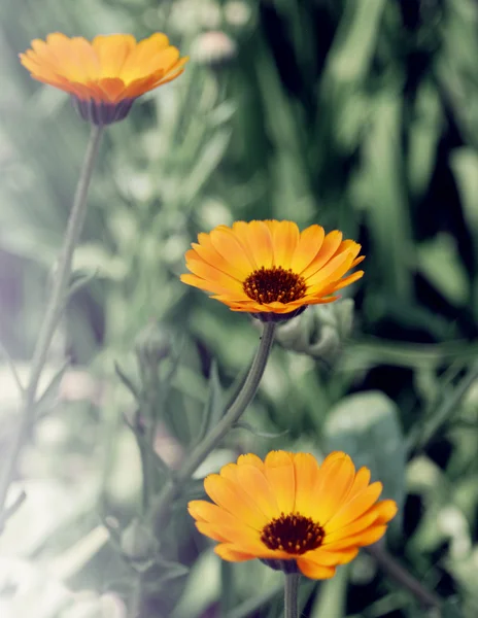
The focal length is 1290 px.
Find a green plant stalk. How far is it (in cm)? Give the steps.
Position in the image: (215, 432)
Edge pixels: (154, 526), (273, 322)
Size in the image = sqrt((273 - 154)**2 + (526 - 322)**2) = 236 px
Physical size ~ 5.8 cm
Depth = focal length * physical size / size in the image = 1290 * 5.8 / 236 = 31.7 cm
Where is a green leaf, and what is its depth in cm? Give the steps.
Position in the image: (370, 438)
Edge pixels: (345, 398), (403, 499)
Size in the image = sqrt((403 - 345)**2 + (499 - 398)**2) = 116 px
Physical size ~ 4.0 cm
Depth = focal length * physical size / size in the image = 1290 * 4.0 / 116 = 44.5 cm
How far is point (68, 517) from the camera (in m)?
0.486
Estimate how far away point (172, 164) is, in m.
0.575
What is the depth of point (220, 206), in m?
0.606
